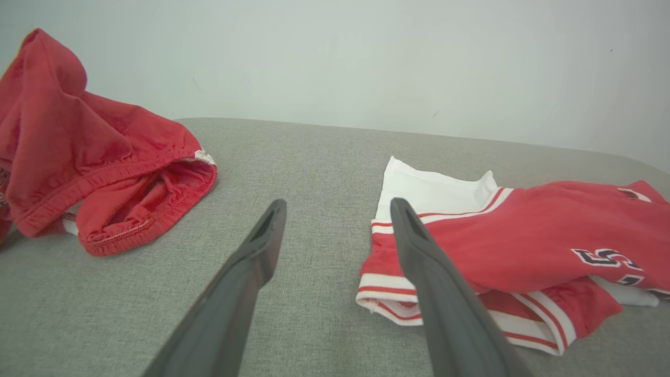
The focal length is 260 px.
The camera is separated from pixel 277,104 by 0.647 meters.
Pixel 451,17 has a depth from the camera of 0.542 meters.
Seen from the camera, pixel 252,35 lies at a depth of 0.564 meters.
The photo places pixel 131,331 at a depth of 0.172 meters.
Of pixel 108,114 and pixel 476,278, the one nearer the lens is pixel 476,278.
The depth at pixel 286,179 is 0.307 meters.
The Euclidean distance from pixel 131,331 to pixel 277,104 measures 0.583 meters.
